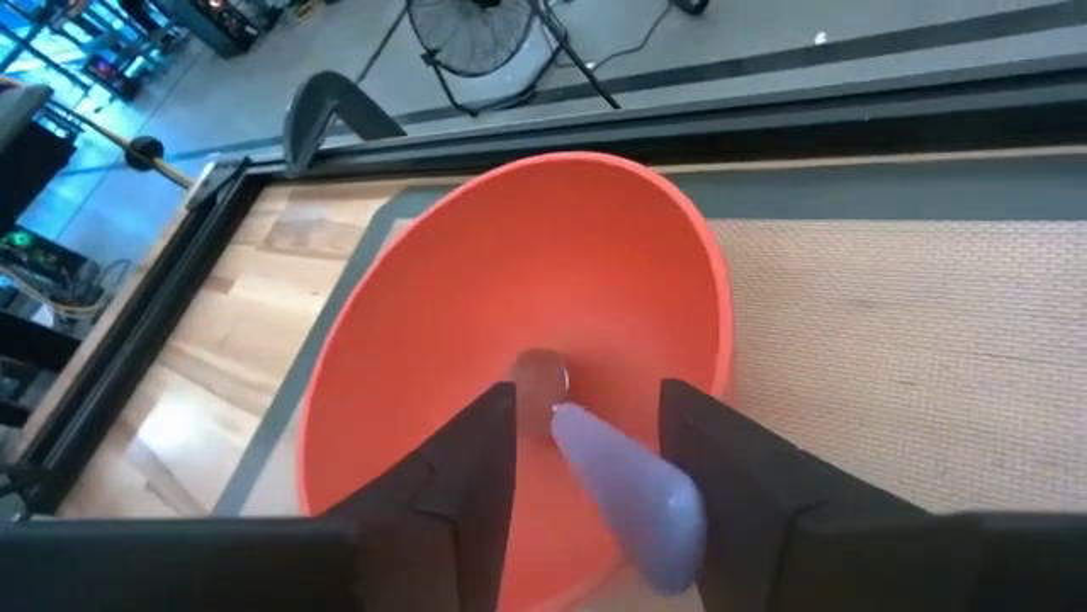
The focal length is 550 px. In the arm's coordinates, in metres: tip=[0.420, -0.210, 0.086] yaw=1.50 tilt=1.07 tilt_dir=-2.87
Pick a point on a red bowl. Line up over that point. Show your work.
Red bowl: pixel (512, 323)
Spot straight below the gripper: (729, 513)
Offset right in the picture ≈ -0.067 m
Offset up in the picture ≈ 0.080 m
Picture right, in the arm's axes = (cos(yaw), sin(yaw)) = (cos(1.50), sin(1.50)) = (0.071, 0.997)
Picture up, in the arm's axes = (-sin(yaw), cos(yaw)) = (-0.997, 0.071)
Move = offset right * picture right + offset up * picture up = -0.067 * (0.071, 0.997) + 0.080 * (-0.997, 0.071) = (-0.085, -0.061) m
Target = tip + move = (0.420, -0.210) + (-0.085, -0.061) = (0.335, -0.271) m
Length of the move = sqrt((-0.085)^2 + (-0.061)^2) = 0.105 m
Lined up already (within 0.02 m)? 0.105 >= 0.02, so no
